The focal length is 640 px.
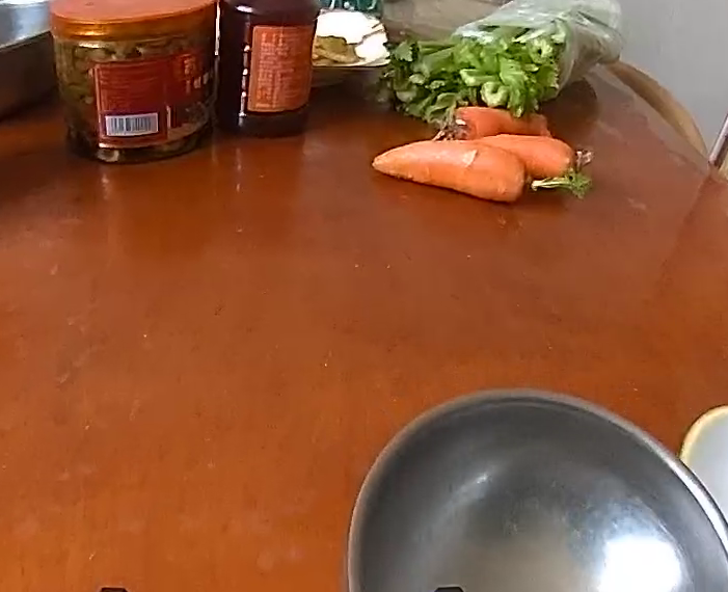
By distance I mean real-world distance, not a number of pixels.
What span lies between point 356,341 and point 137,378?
9.5 cm

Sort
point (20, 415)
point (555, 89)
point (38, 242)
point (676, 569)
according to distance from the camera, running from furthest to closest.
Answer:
1. point (555, 89)
2. point (38, 242)
3. point (20, 415)
4. point (676, 569)

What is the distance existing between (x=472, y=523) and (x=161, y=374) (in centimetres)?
14.1

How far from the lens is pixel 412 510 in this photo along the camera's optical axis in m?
0.158

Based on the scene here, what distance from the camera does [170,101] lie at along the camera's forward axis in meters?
0.354

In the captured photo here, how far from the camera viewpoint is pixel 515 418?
0.587ft

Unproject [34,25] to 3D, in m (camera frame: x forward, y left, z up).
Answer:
(0.431, 0.249, 0.232)

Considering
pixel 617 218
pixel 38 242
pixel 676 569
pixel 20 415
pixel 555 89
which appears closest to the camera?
pixel 676 569

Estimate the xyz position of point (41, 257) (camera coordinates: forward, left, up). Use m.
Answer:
(0.291, 0.159, 0.025)

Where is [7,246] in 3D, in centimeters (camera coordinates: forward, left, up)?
(29.4, 18.1, 3.3)

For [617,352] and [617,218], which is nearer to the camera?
[617,352]

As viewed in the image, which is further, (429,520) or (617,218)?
(617,218)

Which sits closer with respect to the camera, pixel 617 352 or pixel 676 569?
pixel 676 569

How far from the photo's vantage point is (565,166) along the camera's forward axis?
397 millimetres

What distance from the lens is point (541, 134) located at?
0.452 m

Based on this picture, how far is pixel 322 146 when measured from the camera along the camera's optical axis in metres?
0.411

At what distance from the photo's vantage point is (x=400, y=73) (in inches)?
17.71

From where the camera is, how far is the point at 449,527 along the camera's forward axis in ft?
0.540

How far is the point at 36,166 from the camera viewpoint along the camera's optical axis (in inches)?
13.97

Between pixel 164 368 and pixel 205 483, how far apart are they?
5.8 centimetres

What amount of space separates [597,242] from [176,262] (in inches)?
10.02

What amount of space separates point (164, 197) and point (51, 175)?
0.258 feet

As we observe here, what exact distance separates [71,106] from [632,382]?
351mm
